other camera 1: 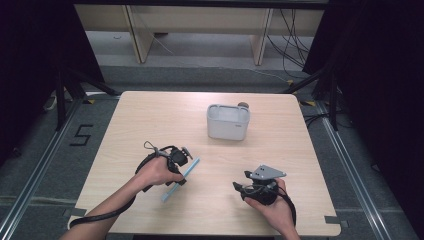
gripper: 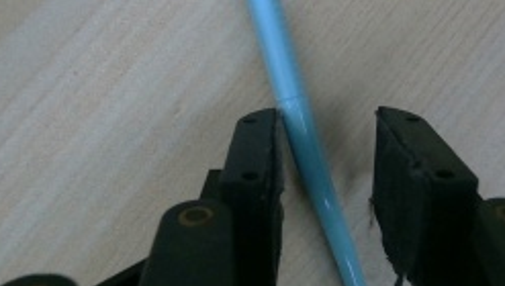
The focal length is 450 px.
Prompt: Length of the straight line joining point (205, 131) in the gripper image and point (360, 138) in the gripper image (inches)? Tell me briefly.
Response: Around 1.6 inches.

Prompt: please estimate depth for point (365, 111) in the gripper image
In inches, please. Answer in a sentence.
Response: Its depth is about 4.6 inches.

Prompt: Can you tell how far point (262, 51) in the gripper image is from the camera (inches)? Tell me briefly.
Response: Around 4.4 inches.

